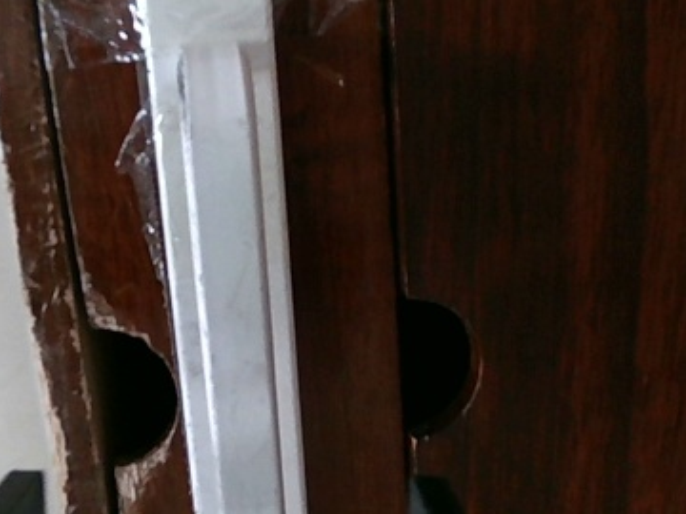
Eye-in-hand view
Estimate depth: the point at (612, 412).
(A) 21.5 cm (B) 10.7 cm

A

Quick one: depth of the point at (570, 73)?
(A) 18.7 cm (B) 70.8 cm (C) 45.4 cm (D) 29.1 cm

A

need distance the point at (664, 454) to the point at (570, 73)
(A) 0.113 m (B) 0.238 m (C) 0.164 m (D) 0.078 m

A

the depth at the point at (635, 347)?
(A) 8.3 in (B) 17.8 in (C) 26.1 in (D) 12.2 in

A

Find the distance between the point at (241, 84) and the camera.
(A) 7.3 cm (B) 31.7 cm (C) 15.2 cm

C

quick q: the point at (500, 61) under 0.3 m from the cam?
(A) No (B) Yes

B

